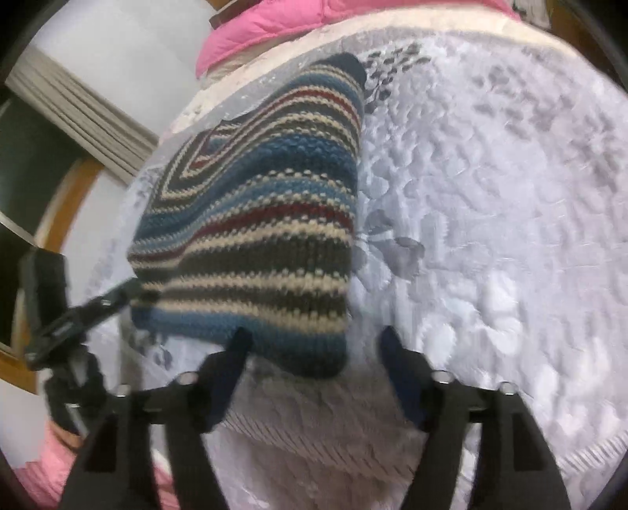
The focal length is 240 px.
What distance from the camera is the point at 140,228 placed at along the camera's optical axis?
201 mm

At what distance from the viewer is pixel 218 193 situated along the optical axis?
14.8 centimetres

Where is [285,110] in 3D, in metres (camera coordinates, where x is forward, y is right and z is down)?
(0.132, -0.019, -0.102)

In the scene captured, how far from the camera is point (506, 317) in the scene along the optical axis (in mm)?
87

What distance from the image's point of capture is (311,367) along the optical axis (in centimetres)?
10.0

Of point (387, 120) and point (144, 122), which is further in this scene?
point (144, 122)

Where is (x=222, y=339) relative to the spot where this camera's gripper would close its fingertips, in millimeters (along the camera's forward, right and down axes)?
(11, -59, 9)

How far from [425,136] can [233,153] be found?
0.148 meters

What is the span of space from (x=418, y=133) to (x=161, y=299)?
25.6 cm

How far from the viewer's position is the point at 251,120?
174mm

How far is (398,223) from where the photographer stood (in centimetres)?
13.7

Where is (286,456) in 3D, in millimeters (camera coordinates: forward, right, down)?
(125, -19, 129)

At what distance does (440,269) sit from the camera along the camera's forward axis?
4.47 inches

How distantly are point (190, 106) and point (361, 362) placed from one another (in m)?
1.024

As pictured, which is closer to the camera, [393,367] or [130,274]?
[393,367]

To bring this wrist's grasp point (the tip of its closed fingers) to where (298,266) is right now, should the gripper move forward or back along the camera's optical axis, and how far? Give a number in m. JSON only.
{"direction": "back", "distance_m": 0.026}

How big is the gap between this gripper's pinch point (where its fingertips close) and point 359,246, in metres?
0.059

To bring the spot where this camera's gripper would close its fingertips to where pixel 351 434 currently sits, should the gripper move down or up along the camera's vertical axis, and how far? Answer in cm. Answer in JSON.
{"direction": "down", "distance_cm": 5.8}

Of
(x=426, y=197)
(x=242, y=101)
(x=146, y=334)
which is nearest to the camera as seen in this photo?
(x=426, y=197)

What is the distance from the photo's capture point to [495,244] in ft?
0.332

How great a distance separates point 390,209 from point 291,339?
9.8 cm

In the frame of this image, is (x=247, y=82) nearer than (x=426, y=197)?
No

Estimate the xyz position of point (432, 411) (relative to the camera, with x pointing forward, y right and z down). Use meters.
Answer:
(0.060, 0.038, 0.046)

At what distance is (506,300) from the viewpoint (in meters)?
0.089

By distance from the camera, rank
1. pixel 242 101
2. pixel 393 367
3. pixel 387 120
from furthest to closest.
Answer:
1. pixel 242 101
2. pixel 387 120
3. pixel 393 367

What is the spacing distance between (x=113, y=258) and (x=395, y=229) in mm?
621

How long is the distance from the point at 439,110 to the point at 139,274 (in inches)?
12.77
